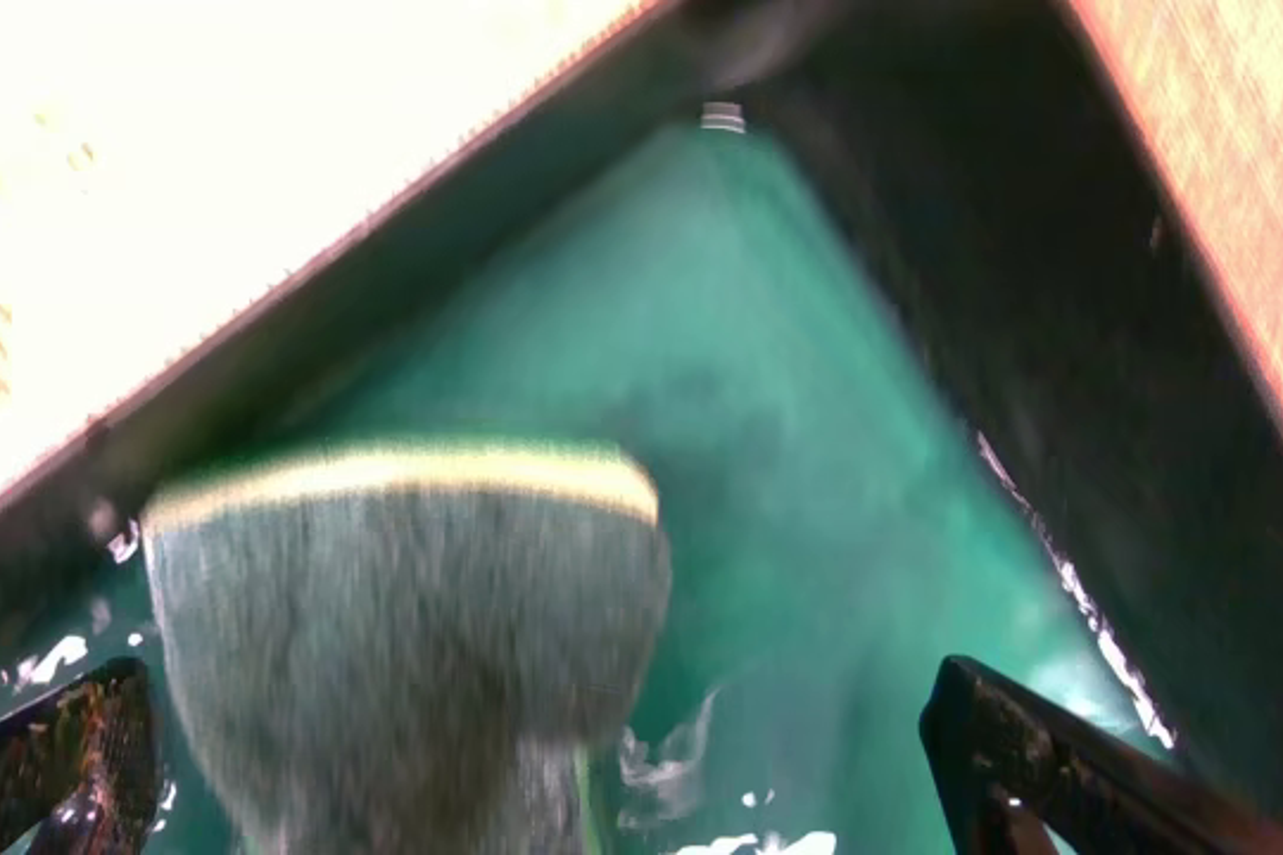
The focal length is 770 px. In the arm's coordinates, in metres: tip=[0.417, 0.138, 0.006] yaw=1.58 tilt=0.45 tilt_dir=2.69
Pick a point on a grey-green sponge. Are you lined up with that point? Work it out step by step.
Grey-green sponge: pixel (405, 642)
Spot straight below the gripper: (538, 702)
Error right in the image ≈ -0.016 m
Error up in the image ≈ 0.012 m
Image right, in the arm's axes = (cos(yaw), sin(yaw)) = (cos(1.58), sin(1.58)) = (-0.009, 1.000)
Image up, in the arm's axes = (-sin(yaw), cos(yaw)) = (-1.000, -0.009)
Move = error right * image right + error up * image up = -0.016 * (-0.009, 1.000) + 0.012 * (-1.000, -0.009) = (-0.012, -0.016) m
Target = tip + move = (0.417, 0.138) + (-0.012, -0.016) = (0.405, 0.122) m
Length of the move = sqrt((-0.012)^2 + (-0.016)^2) = 0.02000 m
Lined up (within 0.02 m)? 0.02000 >= 0.02, so no
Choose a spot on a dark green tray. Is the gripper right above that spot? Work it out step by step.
Dark green tray: pixel (782, 378)
Spot straight below the gripper: (538, 702)
Error right in the image ≈ 0.040 m
Error up in the image ≈ 0.041 m
Image right, in the arm's axes = (cos(yaw), sin(yaw)) = (cos(1.58), sin(1.58)) = (-0.009, 1.000)
Image up, in the arm's axes = (-sin(yaw), cos(yaw)) = (-1.000, -0.009)
Move = error right * image right + error up * image up = 0.040 * (-0.009, 1.000) + 0.041 * (-1.000, -0.009) = (-0.041, 0.040) m
Target = tip + move = (0.417, 0.138) + (-0.041, 0.040) = (0.376, 0.178) m
Length of the move = sqrt((-0.041)^2 + 0.040^2) = 0.057 m
Lined up (within 0.02 m)? 0.057 >= 0.02, so no
